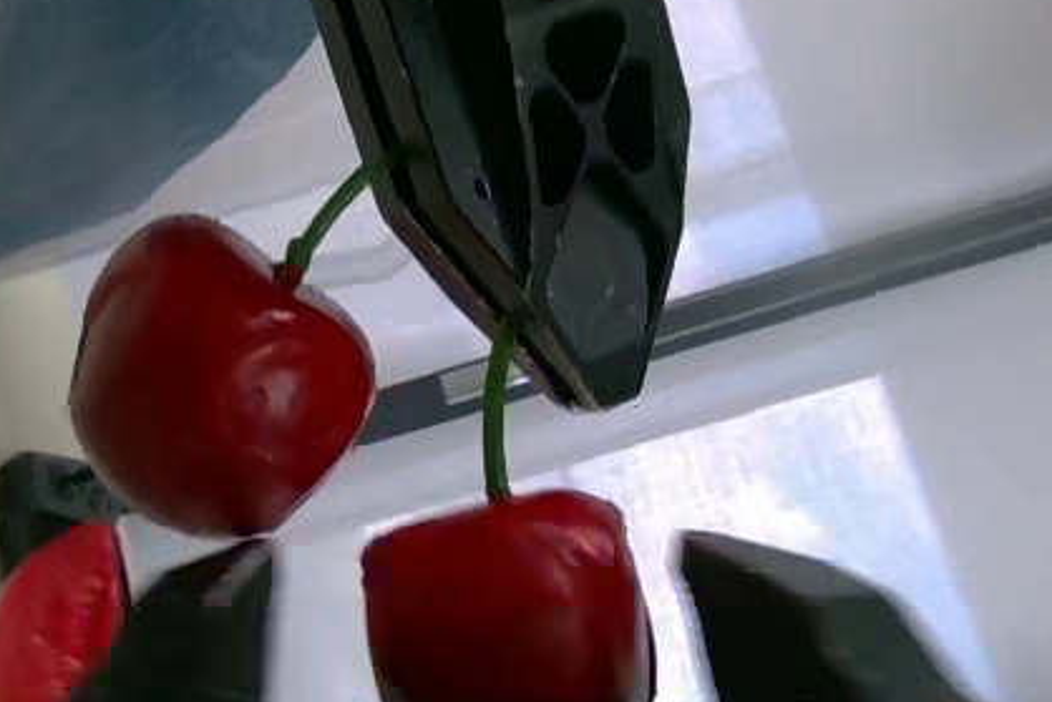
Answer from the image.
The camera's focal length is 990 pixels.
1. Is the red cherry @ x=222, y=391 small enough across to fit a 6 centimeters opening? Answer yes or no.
yes
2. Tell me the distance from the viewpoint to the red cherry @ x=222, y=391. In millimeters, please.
about 98 millimeters
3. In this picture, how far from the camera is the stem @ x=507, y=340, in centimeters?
about 10.3 centimeters
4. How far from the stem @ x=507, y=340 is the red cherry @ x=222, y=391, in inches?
about 1.2 inches
